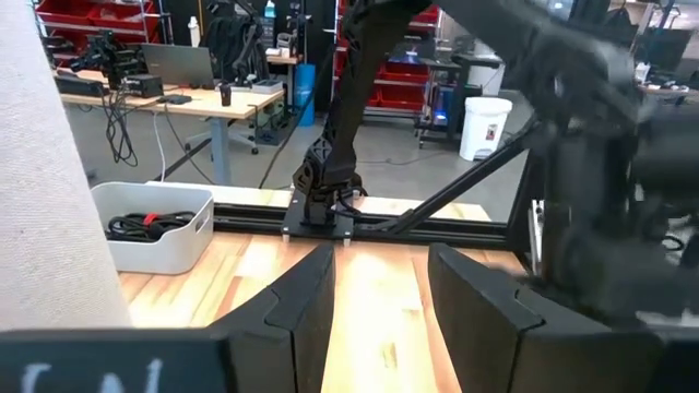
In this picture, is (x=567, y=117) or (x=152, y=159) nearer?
(x=567, y=117)

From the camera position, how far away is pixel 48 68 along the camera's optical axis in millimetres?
132

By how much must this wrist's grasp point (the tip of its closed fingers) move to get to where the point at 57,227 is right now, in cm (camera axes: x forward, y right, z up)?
(2.8, -12.7, 0.8)

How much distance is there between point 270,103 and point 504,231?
165.6 cm

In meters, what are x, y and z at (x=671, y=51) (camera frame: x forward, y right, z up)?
(3.735, 3.396, 1.577)

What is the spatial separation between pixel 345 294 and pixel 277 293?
45.8cm

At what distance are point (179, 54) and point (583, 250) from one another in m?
2.22

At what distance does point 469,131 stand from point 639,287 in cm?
355.5

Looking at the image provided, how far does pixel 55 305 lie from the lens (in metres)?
0.14

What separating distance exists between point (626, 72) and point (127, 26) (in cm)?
438.8

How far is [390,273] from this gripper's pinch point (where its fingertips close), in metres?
0.47

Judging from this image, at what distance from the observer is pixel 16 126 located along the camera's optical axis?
4.69 inches

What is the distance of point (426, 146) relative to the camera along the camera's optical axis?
390.4 centimetres

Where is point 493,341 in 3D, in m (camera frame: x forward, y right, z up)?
(0.068, 0.027, -0.028)

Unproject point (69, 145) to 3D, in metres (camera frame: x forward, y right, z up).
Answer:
(0.142, -0.115, 0.022)

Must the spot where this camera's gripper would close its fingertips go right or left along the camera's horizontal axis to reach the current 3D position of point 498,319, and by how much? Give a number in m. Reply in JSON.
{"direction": "right", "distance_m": 0.017}

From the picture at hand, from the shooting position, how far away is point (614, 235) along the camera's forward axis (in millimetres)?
253

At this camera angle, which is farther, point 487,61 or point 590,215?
point 487,61

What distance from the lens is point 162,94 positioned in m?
1.83

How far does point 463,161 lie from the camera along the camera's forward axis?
3599 millimetres

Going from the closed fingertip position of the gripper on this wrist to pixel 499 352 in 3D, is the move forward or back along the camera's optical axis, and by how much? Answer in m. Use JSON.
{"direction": "back", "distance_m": 0.043}

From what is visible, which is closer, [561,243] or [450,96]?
[561,243]

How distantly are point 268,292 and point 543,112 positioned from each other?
0.29 m

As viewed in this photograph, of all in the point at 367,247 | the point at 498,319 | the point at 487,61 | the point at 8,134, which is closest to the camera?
the point at 498,319

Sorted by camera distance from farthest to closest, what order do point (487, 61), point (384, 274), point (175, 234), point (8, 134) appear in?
point (487, 61) > point (384, 274) > point (175, 234) > point (8, 134)

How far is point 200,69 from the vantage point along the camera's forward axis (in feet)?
6.54

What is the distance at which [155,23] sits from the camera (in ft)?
11.42
